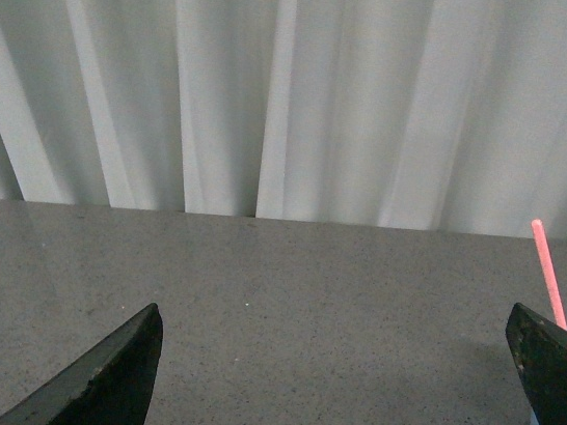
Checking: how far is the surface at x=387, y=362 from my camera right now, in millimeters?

419 millimeters.

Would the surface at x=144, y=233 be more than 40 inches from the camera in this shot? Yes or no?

No.

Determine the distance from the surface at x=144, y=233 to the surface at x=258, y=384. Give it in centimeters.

33.8 centimeters.

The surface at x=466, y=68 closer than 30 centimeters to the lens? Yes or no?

No.

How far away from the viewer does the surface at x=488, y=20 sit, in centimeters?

50.5 centimeters.

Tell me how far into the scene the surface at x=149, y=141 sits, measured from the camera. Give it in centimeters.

65.7 centimeters.

